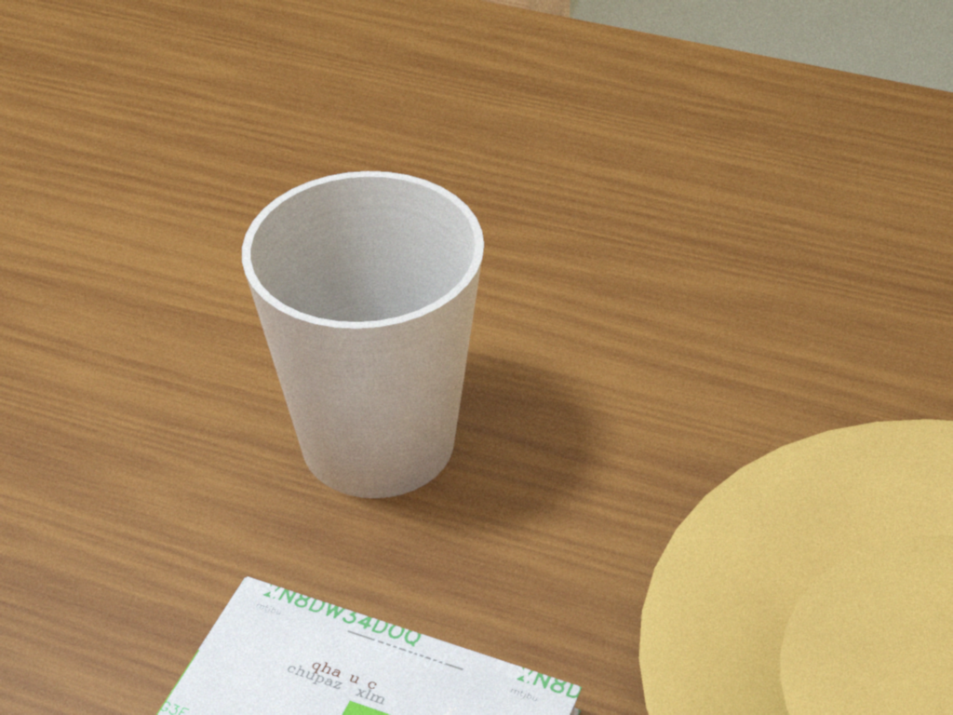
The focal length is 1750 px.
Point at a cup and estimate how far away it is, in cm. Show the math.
Position in the image: (369, 372)
Endpoints: (338, 174), (434, 476)
Apparent size = √((434 - 338)² + (476 - 174)²) = 317 px
Actual size ≈ 12.4 cm
Depth = focal length · actual size / apparent size = 1750 · 12.4 / 317 = 68.5 cm
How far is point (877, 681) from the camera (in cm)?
61.6
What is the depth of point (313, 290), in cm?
68.7
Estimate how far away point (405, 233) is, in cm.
67.9
